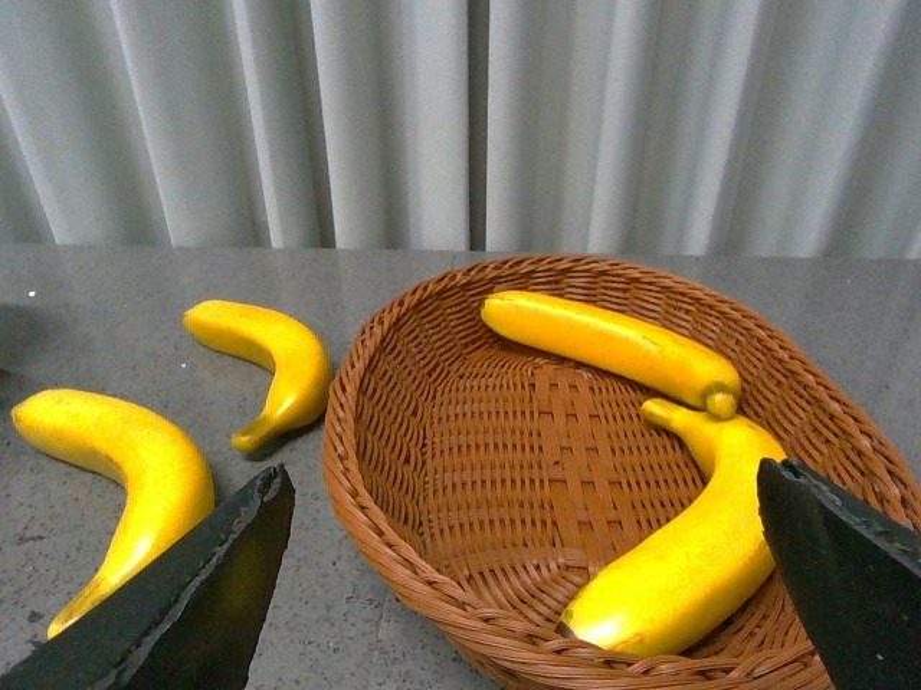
In which horizontal direction must the table banana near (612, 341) be translated to be centred in the frame? Format: JSON
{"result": "left"}

Up or down: where is the table banana in the image relative to the banana basket near (497, 467)? Format: JSON
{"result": "up"}

